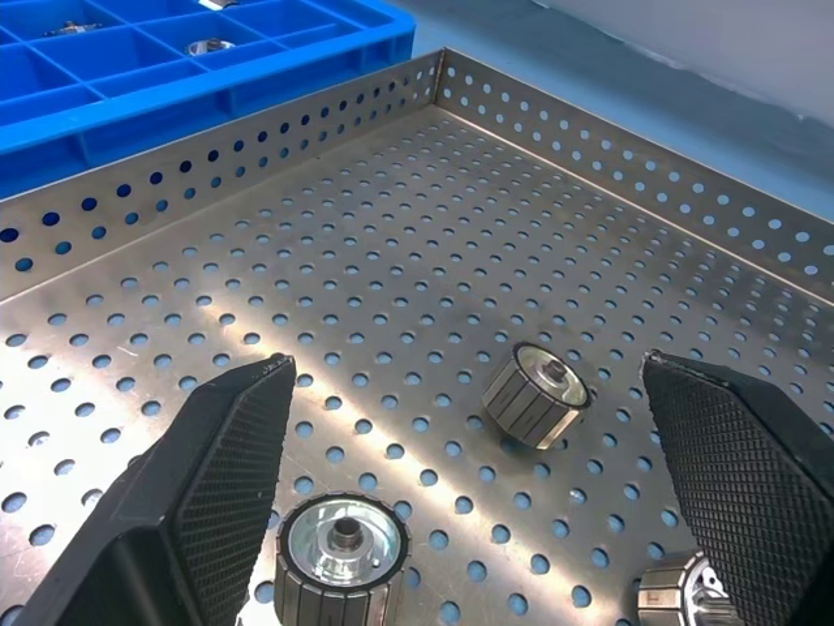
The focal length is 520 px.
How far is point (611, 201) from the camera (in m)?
0.346
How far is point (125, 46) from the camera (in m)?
0.308
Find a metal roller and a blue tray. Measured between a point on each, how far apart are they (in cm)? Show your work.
Metal roller: at (343, 544), depth ≈ 14.1 cm
Blue tray: at (180, 94), depth ≈ 24.1 cm
Difference in the image plane ≈ 18.9 cm
Depth difference = 24.1 - 14.1 = 10.0 cm
Distance = √(difference in the image plane² + depth difference²) = √(18.9² + 10.0²) = 21.4 cm
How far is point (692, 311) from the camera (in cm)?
28.1
